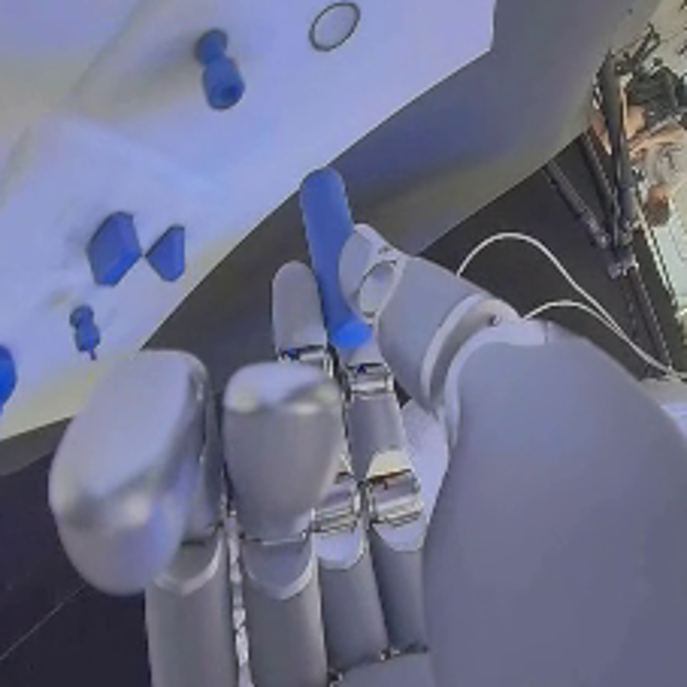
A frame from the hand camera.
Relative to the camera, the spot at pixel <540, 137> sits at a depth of 47 cm.
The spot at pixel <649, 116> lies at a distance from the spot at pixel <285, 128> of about 270 cm.
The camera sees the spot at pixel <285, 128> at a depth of 21 cm.
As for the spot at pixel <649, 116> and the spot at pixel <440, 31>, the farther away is the spot at pixel <649, 116>.
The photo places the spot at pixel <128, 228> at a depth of 17 cm.
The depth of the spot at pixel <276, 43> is 15 cm.
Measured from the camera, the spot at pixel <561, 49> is 28 cm away.
